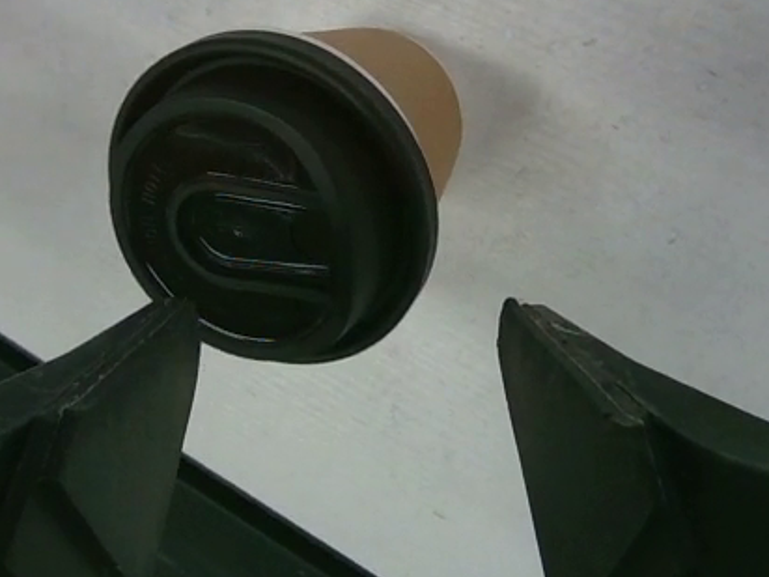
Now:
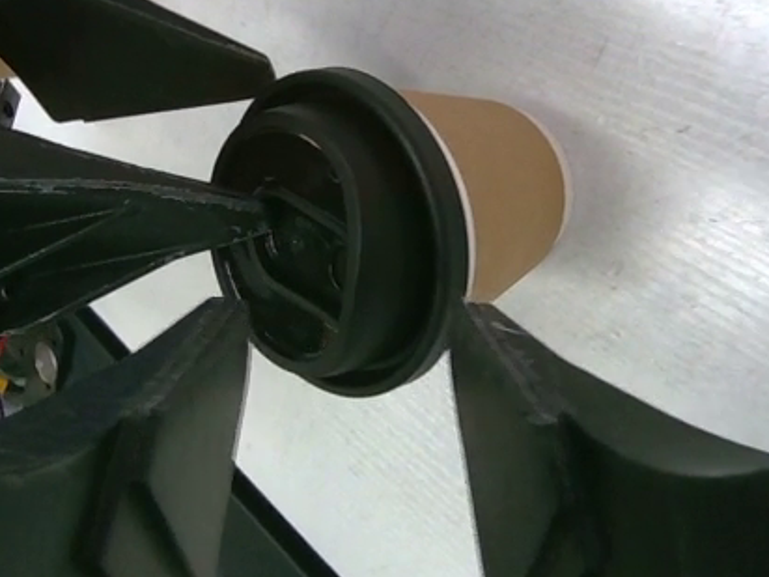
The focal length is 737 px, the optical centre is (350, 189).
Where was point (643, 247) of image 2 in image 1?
[549, 155]
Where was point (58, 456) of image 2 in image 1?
on the gripper
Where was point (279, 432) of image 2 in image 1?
hidden
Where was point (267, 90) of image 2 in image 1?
moved
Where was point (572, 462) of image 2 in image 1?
on the gripper
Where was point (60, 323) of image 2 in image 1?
out of view
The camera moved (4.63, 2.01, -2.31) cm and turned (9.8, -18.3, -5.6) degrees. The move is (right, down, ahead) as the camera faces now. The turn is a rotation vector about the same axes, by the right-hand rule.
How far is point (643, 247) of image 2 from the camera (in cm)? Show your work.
Match in image 1: (549, 155)
Lens distortion: small
With the camera's turn undone = (549, 155) rotated by (-9.8, 18.3, 5.6) degrees = (836, 323)
Disparity in x = 836 - 643 = 193 px
Pixels from centre = 836 - 350 = 486 px
Depth = (focal length * move right - pixels from centre * move ahead) / disparity = (737 * 4.63 - 486 * (-2.31)) / 193 = (3412.31 - (-1122.66)) / 193 = 4534.97 / 193 = 23.5 cm
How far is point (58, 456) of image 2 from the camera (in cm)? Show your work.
Match in image 1: it moves with the camera, so can't triangulate
Estimated depth ≈ 6.7 cm
